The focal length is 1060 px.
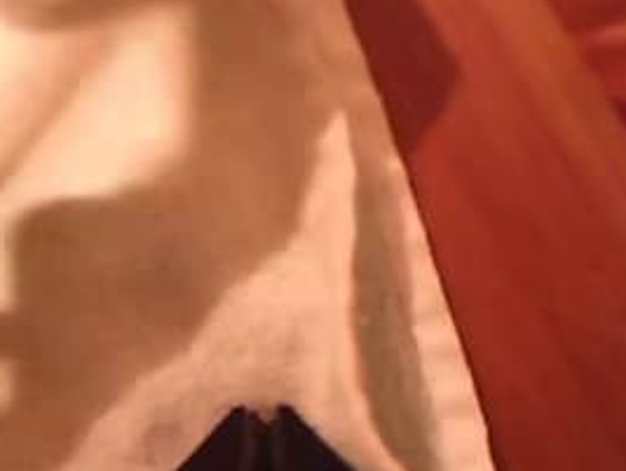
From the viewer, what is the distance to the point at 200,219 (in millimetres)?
131

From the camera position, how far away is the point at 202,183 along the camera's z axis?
13.0 centimetres

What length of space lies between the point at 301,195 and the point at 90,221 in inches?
1.06

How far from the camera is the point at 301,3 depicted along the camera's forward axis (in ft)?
0.42

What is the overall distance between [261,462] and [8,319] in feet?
0.14

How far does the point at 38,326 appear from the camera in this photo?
5.37 inches

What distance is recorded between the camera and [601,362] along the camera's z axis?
12.8 centimetres

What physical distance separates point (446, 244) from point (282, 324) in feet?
0.07

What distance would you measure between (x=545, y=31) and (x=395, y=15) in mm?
17

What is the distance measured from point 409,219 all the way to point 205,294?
0.03m

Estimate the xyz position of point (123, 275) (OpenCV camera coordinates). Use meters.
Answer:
(-0.024, 0.005, 0.133)

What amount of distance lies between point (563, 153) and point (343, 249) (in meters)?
0.03

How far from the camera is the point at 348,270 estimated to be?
0.422 ft

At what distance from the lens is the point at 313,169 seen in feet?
0.42

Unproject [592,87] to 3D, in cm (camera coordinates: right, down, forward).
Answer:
(3.2, -1.7, 12.6)

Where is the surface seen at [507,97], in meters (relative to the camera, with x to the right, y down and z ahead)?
(0.023, -0.016, 0.127)

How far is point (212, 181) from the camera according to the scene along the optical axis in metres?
0.13

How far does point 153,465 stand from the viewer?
0.14 m
